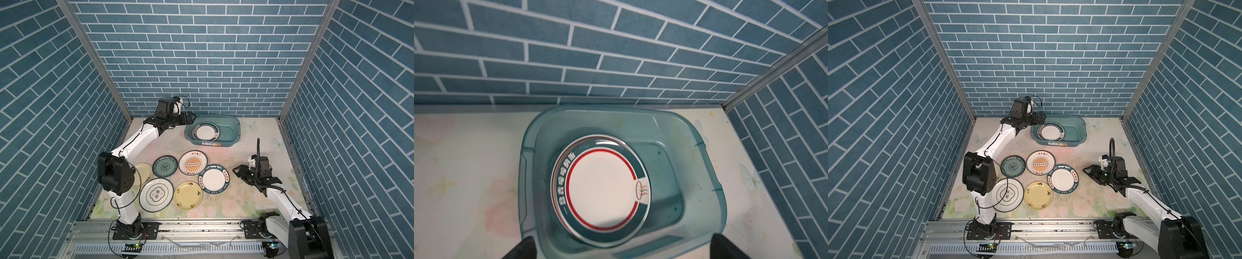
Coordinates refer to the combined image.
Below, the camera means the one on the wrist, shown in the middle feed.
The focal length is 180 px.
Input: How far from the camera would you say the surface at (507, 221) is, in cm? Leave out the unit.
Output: 27.2
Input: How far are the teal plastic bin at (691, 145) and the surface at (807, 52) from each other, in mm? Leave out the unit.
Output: 444
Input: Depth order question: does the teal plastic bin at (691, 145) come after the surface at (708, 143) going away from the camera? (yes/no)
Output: no
